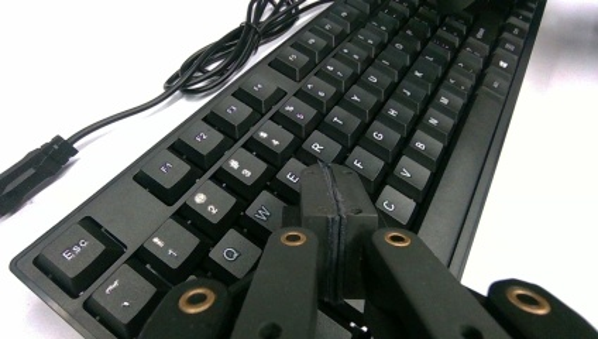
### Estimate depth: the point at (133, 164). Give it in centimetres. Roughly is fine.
Around 11 cm

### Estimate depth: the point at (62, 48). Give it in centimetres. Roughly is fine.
Around 17 cm

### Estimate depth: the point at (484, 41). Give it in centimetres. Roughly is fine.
Around 20 cm

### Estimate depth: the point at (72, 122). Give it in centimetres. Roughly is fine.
Around 14 cm

